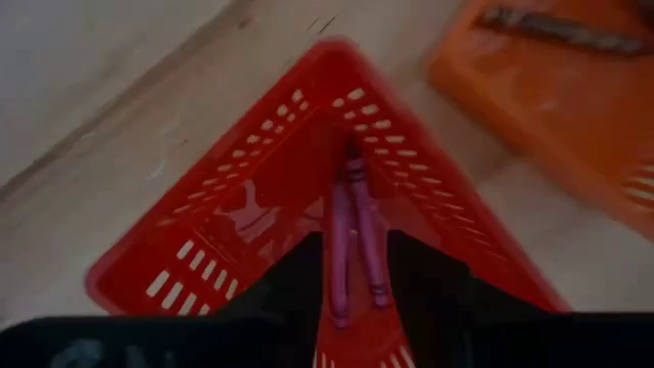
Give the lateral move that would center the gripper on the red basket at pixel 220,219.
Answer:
left: 0.062m
